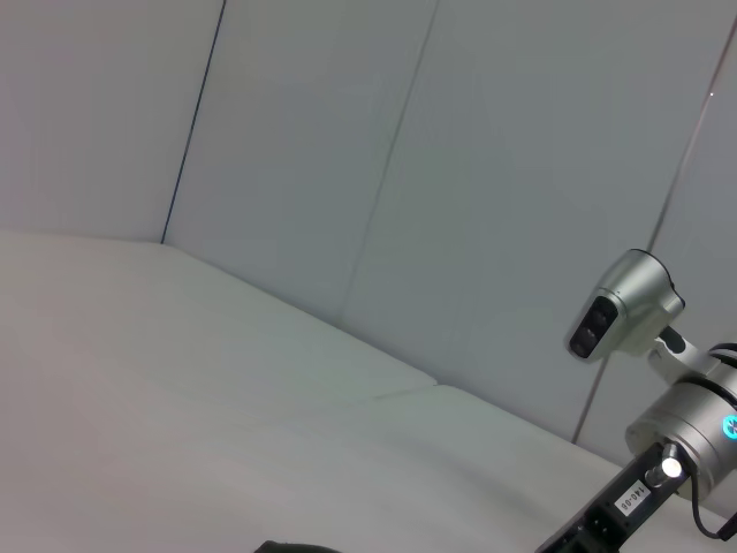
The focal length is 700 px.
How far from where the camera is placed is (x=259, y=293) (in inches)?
44.19

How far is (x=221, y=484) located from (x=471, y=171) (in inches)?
23.52

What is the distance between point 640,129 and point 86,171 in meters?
0.780

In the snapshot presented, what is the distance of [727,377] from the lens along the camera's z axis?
492 mm

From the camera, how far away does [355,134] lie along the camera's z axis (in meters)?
1.055

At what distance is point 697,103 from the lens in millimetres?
816

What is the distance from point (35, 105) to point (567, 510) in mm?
838

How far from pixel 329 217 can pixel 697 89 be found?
52.3 centimetres

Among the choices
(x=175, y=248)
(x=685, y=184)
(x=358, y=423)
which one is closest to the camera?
(x=358, y=423)

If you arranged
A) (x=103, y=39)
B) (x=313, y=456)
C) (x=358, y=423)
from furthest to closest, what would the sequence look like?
1. (x=103, y=39)
2. (x=358, y=423)
3. (x=313, y=456)

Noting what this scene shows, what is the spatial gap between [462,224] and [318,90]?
32.2 centimetres

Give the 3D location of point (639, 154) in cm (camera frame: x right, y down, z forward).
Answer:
(33.4, -15.2, 84.8)

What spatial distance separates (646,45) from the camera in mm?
847

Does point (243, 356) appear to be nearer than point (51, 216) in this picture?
Yes

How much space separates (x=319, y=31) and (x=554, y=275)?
1.709ft

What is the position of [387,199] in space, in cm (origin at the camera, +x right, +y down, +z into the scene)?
(3.9, -12.0, 102.8)

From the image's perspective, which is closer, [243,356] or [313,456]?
[313,456]

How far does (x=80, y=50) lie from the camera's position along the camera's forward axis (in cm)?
98.5

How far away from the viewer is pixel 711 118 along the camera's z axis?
80.9 centimetres

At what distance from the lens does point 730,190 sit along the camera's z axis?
0.796 metres

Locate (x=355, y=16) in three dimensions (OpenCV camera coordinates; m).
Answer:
(-0.009, -0.395, 1.050)

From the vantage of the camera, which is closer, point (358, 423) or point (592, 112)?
point (358, 423)

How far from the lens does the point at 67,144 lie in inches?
40.34
